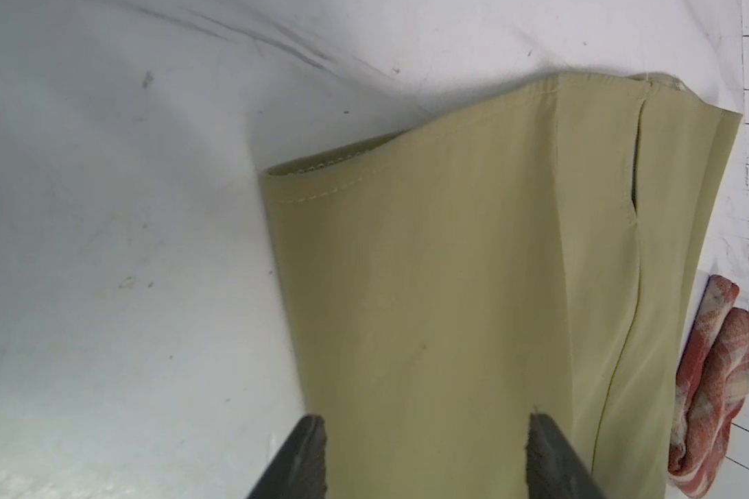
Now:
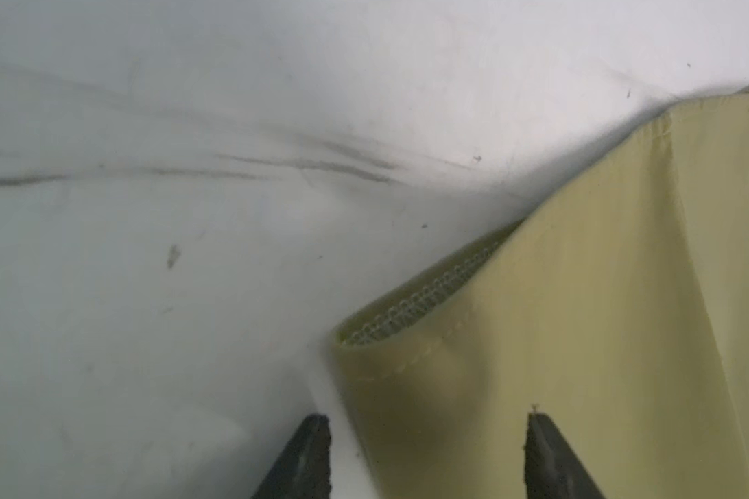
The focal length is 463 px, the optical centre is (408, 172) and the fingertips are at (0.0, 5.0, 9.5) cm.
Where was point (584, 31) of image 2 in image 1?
out of view
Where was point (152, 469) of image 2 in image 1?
[114, 235]
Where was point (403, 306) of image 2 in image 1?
[320, 167]
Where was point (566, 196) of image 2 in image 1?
[460, 118]
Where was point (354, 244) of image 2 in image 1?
[288, 110]
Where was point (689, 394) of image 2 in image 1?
[536, 300]
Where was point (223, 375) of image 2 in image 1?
[175, 180]
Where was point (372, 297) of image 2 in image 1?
[297, 156]
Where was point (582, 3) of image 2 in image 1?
out of view
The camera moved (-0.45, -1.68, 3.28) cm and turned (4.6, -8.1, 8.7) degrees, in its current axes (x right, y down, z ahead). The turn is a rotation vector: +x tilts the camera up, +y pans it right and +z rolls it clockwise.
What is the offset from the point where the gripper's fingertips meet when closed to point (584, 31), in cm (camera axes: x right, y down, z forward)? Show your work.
Same point in image 1: out of view, so can't triangulate
Estimated depth ≈ 15.4 cm
Right of the camera ≈ 5.8 cm
Down from the camera ≈ -4.4 cm
Offset = (right, down, depth) − fingertips = (5.8, -4.4, 15.4) − (0.0, 5.0, 9.5) = (5.8, -9.4, 5.9) cm
Between the fingers? no
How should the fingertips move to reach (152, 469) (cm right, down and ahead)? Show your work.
Same point in image 1: (114, 235)
Lens distortion: small
Without the rotation = (114, 235) rotated by (-4.6, 8.1, -8.7) degrees = (209, 304)
Parallax in y = 304 − 469 = -165 px
Pixels from centre = 304 − 172 = 132 px
Depth = (focal length × move down − pixels from centre × move ahead) / parallax = (463 × (-1.68) − 132 × 3.28) / (-165) = (-777.84 − 432.96) / (-165) = -1210.8 / (-165) = 7.3 cm
Right of the camera ≈ -4.1 cm
Down from the camera ≈ 4.4 cm
Offset = (right, down, depth) − fingertips = (-4.1, 4.4, 7.3) − (0.0, 5.0, 9.5) = (-4.1, -0.6, -2.2) cm
Between the fingers? maybe
